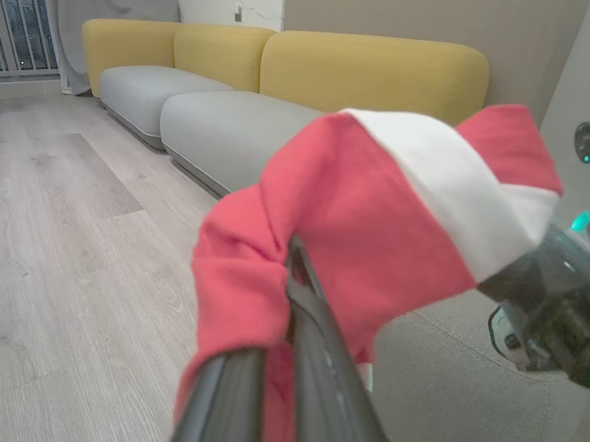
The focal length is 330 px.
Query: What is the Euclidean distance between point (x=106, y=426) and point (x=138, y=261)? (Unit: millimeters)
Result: 491mm
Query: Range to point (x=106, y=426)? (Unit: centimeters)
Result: 61.0cm
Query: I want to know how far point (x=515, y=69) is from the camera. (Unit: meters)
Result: 1.172m
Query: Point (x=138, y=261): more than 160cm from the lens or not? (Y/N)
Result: N
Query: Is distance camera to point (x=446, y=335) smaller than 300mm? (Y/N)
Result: N
